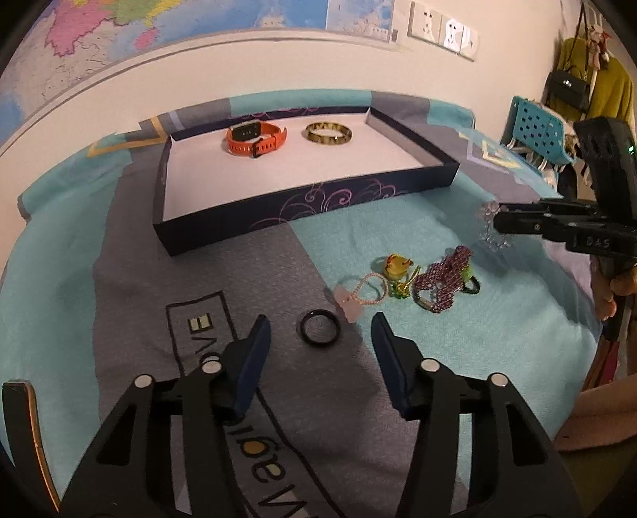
Seen from the camera, of the point at (466, 106) and the point at (304, 363) the further one is the point at (466, 106).
The additional distance from the camera to the point at (457, 247), beyond the point at (481, 337), is 2 inches.
Looking through the camera, the point at (315, 140) is about 11 inches away.
